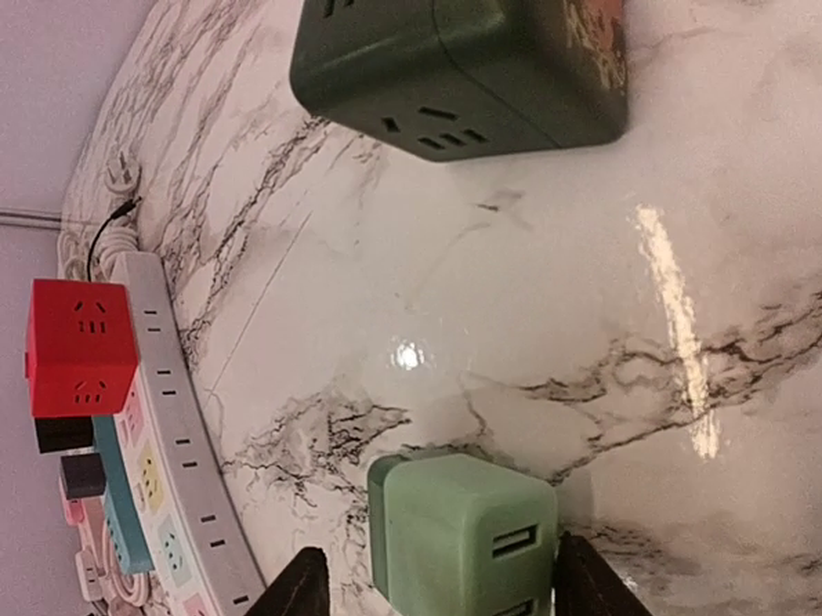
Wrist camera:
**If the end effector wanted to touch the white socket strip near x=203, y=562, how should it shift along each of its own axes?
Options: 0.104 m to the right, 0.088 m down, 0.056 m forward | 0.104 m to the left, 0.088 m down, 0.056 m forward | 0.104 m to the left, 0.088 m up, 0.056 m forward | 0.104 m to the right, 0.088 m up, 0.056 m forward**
0.104 m to the left, 0.088 m down, 0.056 m forward

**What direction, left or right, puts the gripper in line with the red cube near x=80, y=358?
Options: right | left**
left

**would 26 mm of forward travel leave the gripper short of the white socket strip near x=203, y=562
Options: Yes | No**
Yes

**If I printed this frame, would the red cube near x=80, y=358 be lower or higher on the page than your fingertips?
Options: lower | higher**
higher

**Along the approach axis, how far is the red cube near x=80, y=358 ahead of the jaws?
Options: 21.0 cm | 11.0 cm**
11.0 cm

